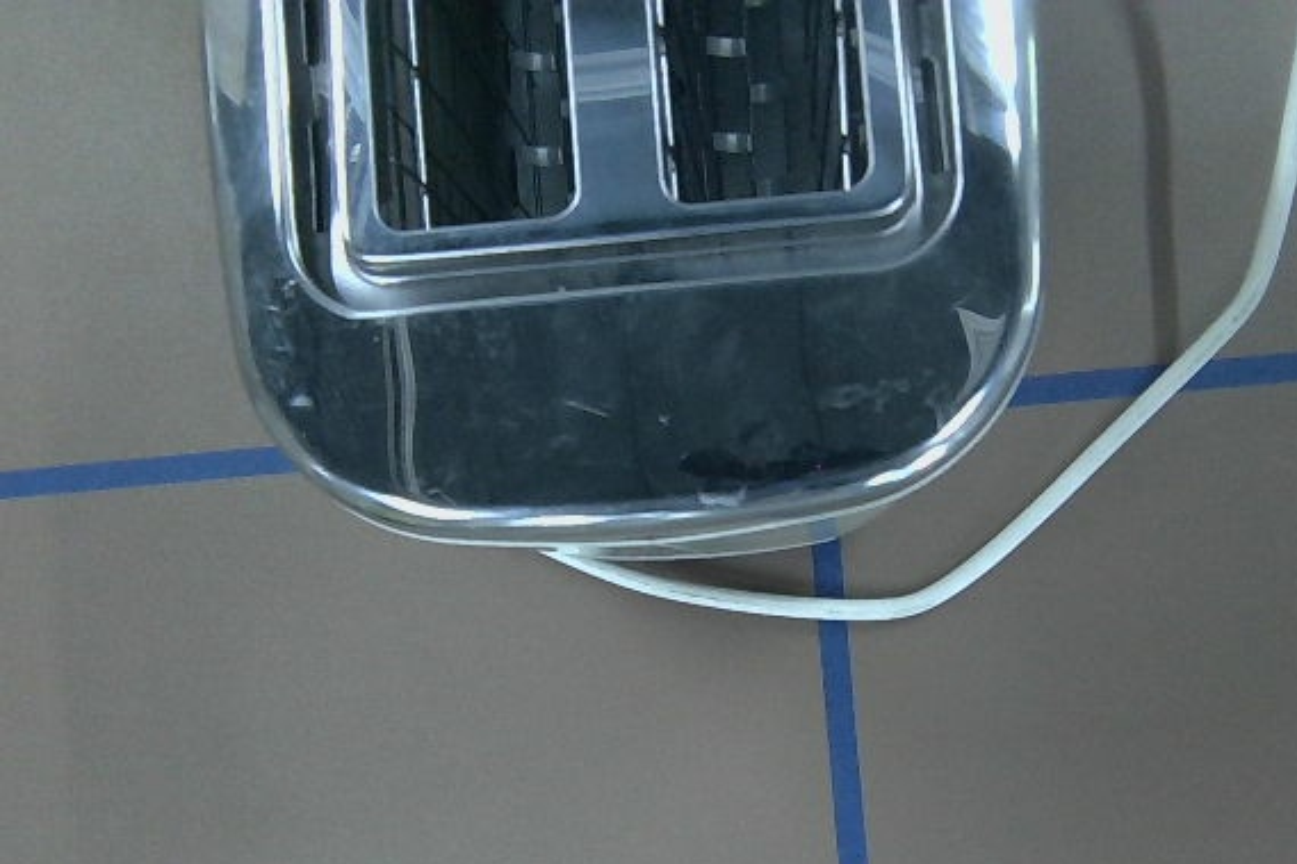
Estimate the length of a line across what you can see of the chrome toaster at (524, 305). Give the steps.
Real size ~ 15.0 cm
Opposite edges: (231, 305), (1040, 305)
Size in pixels = 1040 - 231 = 809 px
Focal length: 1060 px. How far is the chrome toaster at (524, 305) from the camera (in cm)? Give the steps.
Distance from the camera = focal length * real size / size in pixels = 1060 * 15.0 / 809 = 19.7 cm
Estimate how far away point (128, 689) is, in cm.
38.9
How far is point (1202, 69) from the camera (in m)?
0.370
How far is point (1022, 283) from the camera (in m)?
0.189
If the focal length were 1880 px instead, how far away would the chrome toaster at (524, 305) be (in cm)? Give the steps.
Distance from the camera = focal length * real size / size in pixels = 1880 * 15.0 / 809 = 34.9 cm
